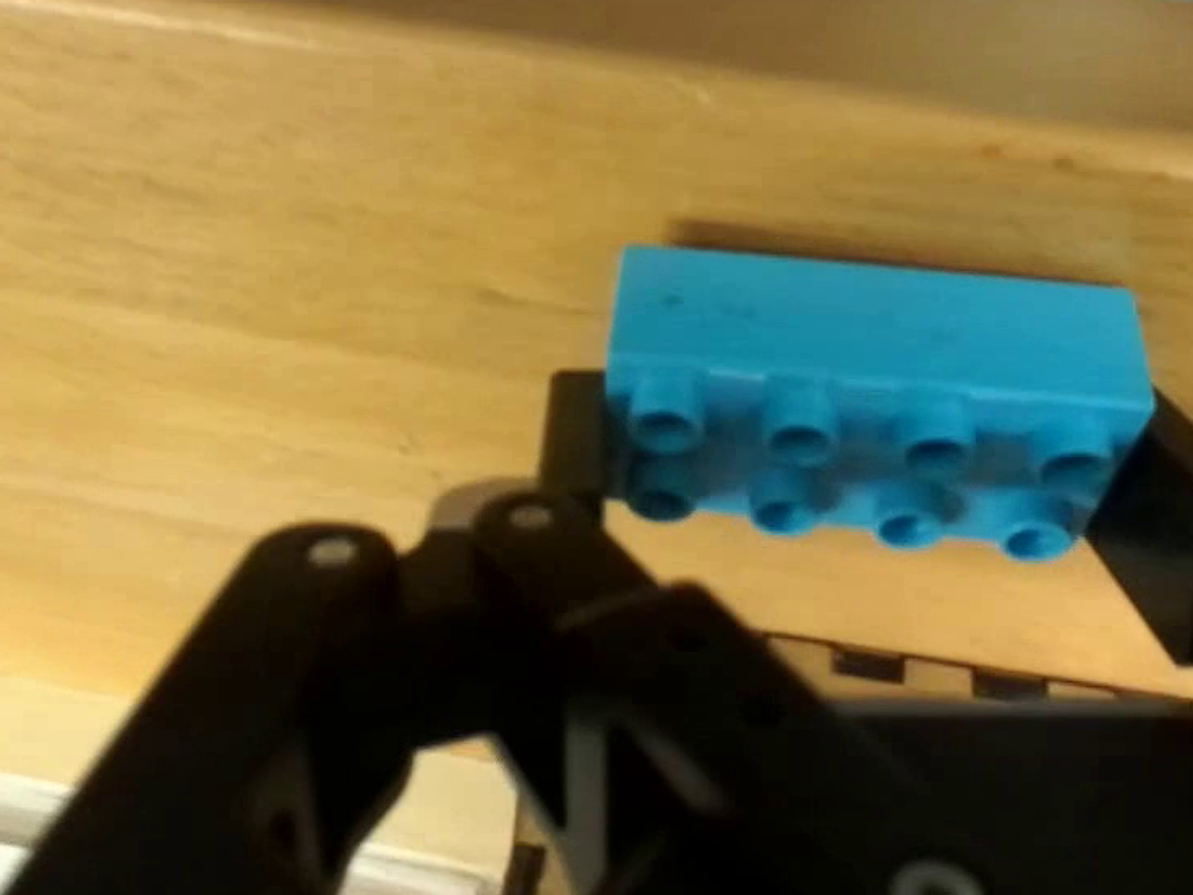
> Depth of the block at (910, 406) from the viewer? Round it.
About 6 in.
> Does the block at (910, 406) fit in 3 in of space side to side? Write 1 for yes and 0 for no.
1
